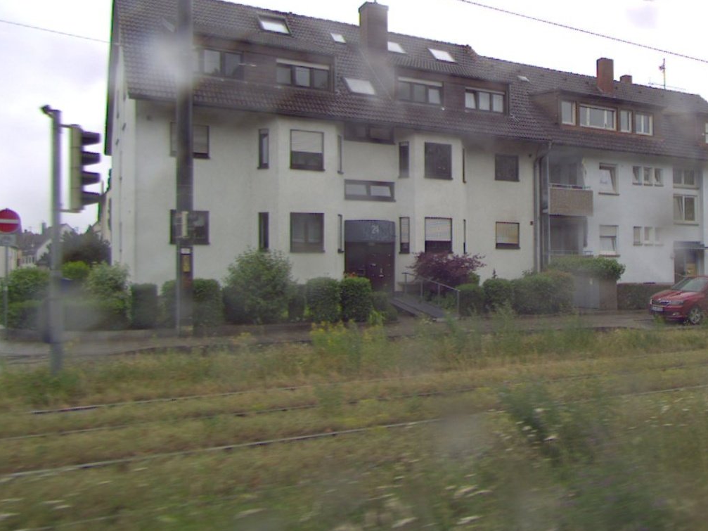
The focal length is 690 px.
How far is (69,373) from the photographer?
9848 mm

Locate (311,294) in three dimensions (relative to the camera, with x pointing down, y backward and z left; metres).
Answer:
(0.79, -20.27, 1.15)

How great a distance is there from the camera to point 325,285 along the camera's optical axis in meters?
20.3

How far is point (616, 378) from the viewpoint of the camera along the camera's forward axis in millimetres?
8552

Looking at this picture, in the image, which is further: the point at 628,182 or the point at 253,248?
the point at 628,182

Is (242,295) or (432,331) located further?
(242,295)

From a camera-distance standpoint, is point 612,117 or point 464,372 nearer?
point 464,372

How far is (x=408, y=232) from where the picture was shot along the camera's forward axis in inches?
1027

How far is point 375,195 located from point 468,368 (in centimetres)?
1673

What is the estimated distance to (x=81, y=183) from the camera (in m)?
10.2

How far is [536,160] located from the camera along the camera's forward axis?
2913 centimetres

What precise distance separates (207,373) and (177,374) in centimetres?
38

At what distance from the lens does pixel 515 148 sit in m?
28.7

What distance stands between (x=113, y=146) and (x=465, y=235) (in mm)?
14638

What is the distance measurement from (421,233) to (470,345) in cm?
1482

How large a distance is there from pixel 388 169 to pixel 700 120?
18.4 m

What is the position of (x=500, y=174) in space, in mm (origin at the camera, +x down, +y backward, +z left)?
(-3676, -28472, -6168)

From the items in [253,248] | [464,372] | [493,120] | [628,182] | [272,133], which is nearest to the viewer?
[464,372]

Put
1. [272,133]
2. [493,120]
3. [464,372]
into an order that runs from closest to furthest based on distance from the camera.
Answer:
[464,372], [272,133], [493,120]

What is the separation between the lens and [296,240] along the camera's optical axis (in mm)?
24501

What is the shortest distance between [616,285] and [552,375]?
17301 millimetres

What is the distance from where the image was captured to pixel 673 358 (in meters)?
10.1

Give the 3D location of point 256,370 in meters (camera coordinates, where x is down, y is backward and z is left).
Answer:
(1.42, -10.09, 1.34)
